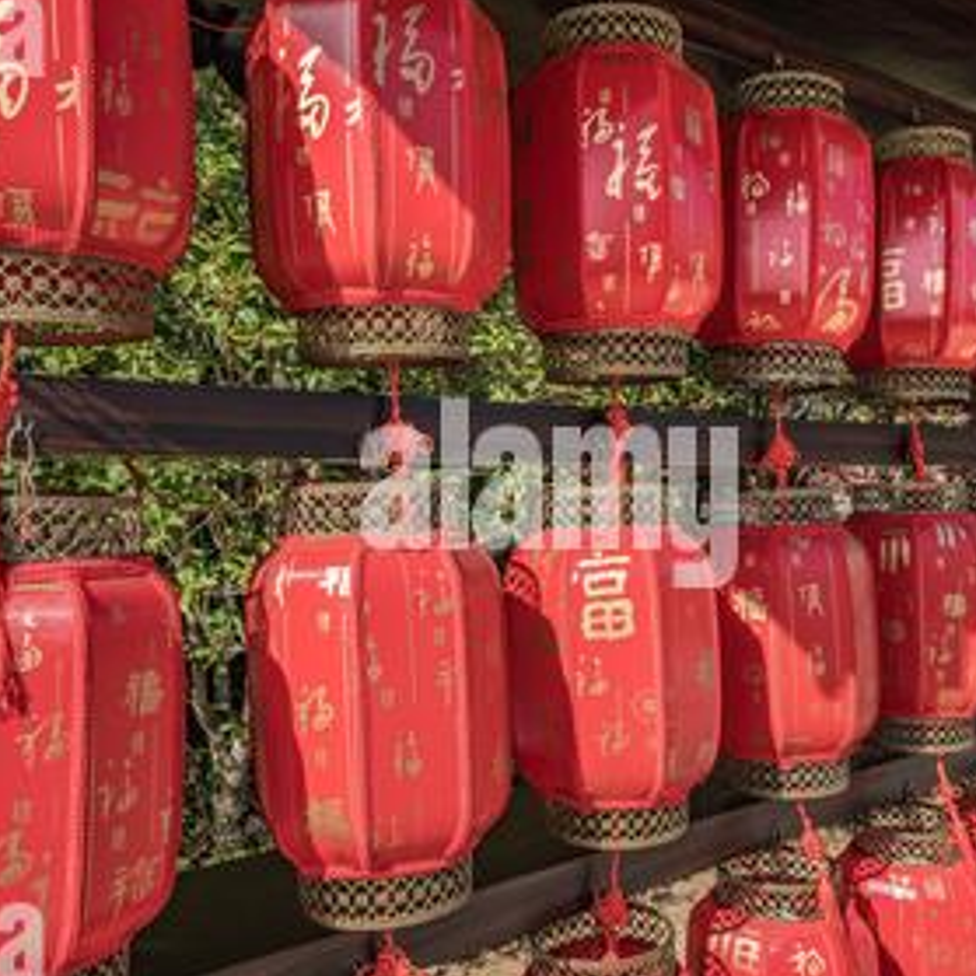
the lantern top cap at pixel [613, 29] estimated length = 0.14 meters
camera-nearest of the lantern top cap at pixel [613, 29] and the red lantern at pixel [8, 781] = the red lantern
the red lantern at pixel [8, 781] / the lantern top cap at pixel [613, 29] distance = 0.92 meters
